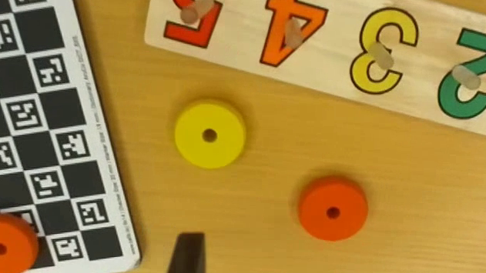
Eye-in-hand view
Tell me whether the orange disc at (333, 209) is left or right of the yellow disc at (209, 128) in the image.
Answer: Right.
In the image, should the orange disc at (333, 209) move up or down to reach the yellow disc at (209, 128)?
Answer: Up.
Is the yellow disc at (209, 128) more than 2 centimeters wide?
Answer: Yes.
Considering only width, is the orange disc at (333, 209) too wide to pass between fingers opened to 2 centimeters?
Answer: Yes.
